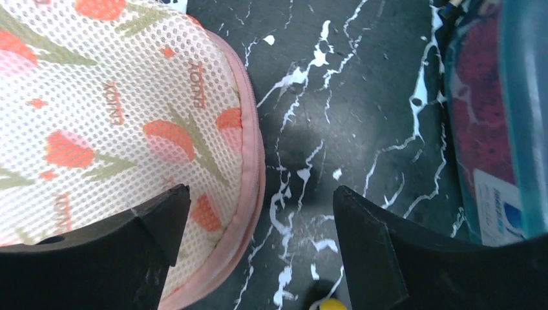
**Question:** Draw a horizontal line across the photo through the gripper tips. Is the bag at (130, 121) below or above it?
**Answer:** above

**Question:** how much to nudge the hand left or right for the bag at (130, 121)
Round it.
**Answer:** 0.07 meters to the left

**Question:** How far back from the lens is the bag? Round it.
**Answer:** about 0.14 meters

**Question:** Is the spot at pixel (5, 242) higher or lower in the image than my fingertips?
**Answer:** lower

